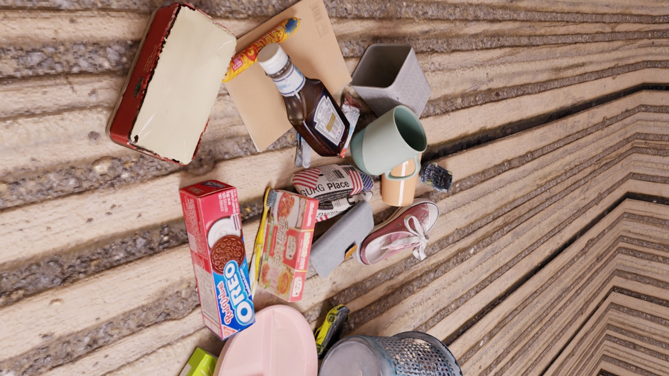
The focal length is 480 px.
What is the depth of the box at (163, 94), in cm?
54.3
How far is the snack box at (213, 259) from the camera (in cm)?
63.8
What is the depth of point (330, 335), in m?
0.828
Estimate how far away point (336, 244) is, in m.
0.775
